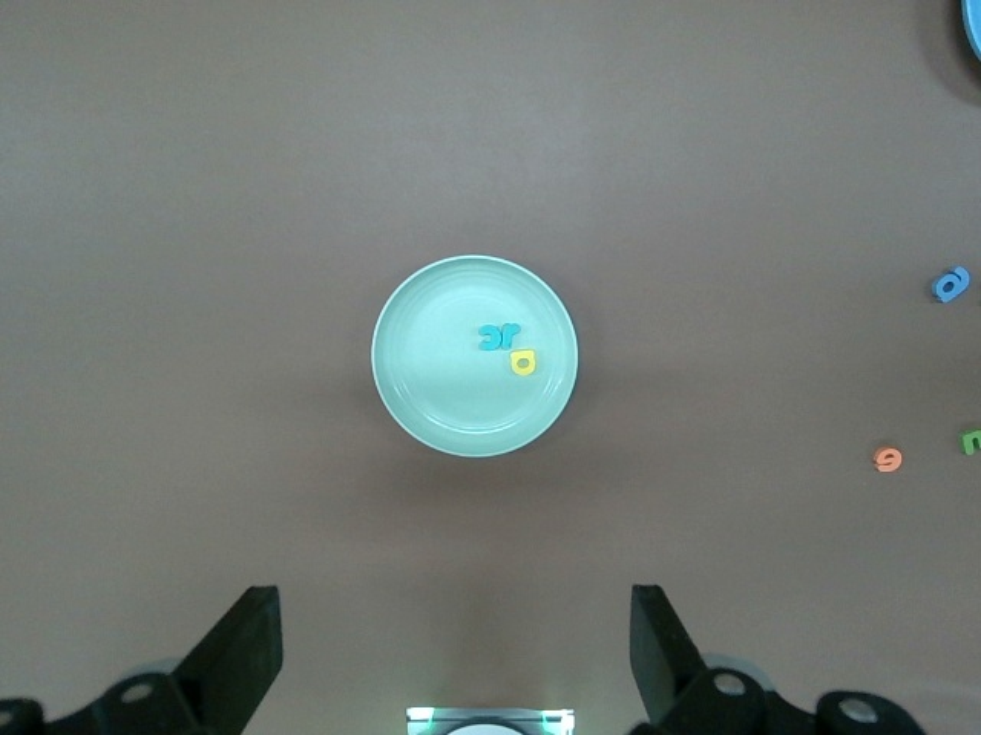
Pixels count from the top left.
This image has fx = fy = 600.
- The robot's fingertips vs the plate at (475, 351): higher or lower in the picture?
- Lower.
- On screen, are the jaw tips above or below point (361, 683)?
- Above.
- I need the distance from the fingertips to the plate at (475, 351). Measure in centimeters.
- About 44 cm.
